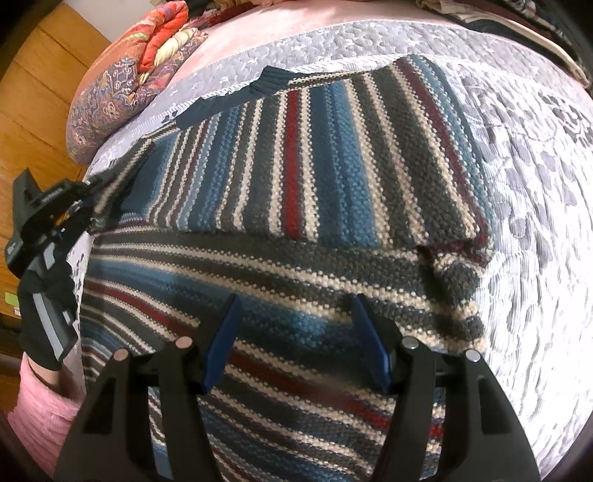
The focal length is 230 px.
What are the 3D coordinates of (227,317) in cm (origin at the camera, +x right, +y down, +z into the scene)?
(-3.0, 3.1, 9.3)

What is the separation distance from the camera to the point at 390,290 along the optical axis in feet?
0.38

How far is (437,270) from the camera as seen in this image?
10.5cm

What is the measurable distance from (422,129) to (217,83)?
351 millimetres

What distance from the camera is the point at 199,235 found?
0.19 m

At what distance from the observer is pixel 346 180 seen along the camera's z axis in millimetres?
139

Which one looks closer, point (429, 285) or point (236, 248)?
point (429, 285)

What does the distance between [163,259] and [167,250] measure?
0.41 inches

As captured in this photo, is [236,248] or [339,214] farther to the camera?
[236,248]

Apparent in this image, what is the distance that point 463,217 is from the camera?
91 millimetres

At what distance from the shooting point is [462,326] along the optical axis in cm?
9.0

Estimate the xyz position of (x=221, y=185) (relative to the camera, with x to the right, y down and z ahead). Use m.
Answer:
(-0.065, -0.052, 0.185)

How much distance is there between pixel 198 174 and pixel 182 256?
8.1 centimetres

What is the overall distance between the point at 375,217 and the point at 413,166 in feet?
0.13

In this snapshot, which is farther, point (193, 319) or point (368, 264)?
point (193, 319)

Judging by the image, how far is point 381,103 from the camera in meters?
0.14

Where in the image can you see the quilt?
(519, 185)

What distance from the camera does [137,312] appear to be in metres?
0.19
